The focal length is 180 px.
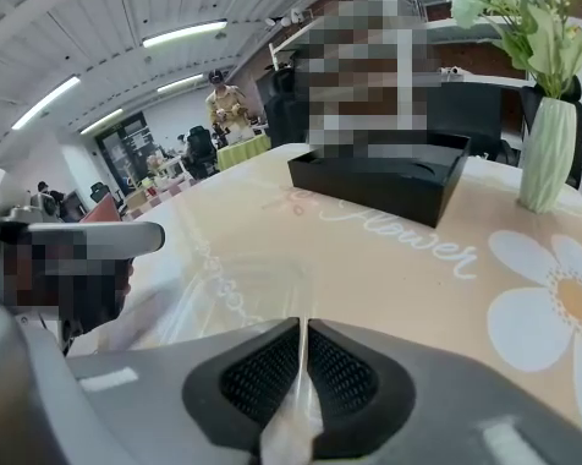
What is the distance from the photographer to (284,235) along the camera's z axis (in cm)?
20.3

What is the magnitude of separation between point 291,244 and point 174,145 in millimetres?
5677

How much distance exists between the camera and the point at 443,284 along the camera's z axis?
0.342 feet

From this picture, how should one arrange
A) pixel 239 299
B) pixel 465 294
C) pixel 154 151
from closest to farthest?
pixel 465 294, pixel 239 299, pixel 154 151

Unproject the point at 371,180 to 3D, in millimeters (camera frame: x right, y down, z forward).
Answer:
(83, -54, 177)

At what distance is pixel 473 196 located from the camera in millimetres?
160

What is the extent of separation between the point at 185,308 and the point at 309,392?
0.130 metres

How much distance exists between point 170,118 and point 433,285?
231.68 inches

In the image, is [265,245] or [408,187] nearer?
[408,187]

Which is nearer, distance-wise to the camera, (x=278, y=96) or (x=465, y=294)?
(x=465, y=294)

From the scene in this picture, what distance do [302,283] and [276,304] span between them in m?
0.026

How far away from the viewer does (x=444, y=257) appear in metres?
0.119

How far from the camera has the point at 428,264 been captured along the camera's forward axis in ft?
0.395

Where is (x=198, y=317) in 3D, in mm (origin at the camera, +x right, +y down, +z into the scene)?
(-80, 73, 143)

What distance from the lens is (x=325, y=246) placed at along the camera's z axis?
0.171m

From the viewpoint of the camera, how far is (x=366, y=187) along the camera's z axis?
0.187 m

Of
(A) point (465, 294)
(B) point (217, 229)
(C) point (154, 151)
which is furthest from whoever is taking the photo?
(C) point (154, 151)

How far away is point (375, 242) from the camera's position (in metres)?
0.156

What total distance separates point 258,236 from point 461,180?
28.5cm

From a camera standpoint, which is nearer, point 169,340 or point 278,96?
point 169,340

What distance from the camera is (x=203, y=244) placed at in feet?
0.773

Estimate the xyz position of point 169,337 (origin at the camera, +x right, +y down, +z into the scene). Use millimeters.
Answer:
(-105, 90, 133)

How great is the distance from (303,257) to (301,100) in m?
1.152
